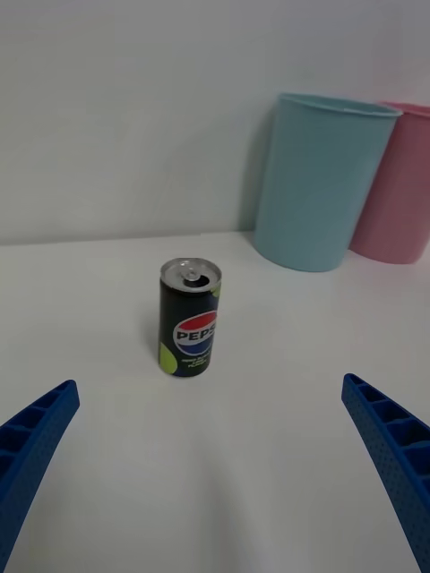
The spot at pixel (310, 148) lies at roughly 438 mm from the camera.
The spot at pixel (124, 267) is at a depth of 490 mm.
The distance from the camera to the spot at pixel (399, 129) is 490 mm.
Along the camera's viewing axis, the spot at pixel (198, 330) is 302 mm out.
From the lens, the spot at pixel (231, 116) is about 515 mm away.
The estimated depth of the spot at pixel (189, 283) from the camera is 288 mm.
